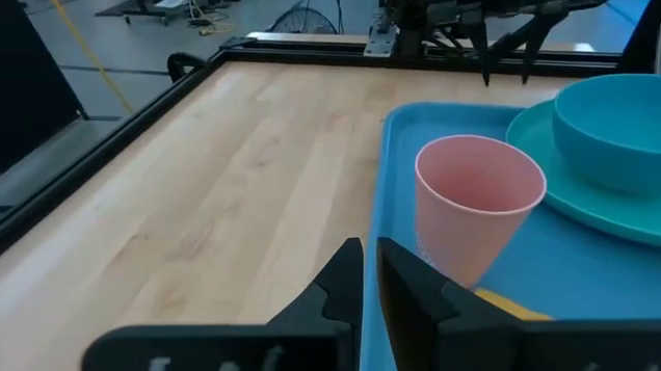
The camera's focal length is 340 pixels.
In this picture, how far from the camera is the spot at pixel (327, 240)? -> 32.1 cm
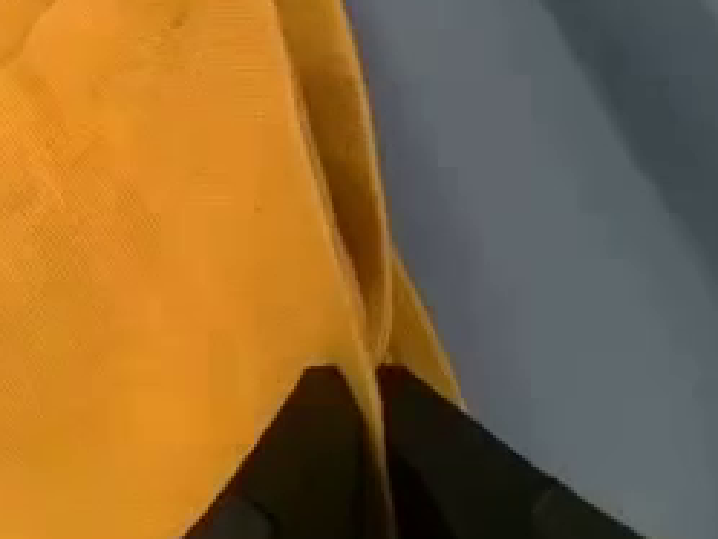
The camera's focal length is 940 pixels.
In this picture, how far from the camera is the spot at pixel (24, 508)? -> 12.3 cm
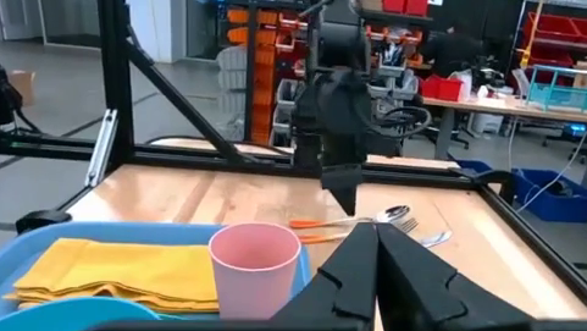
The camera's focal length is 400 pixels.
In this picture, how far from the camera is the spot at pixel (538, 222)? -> 238.7 cm
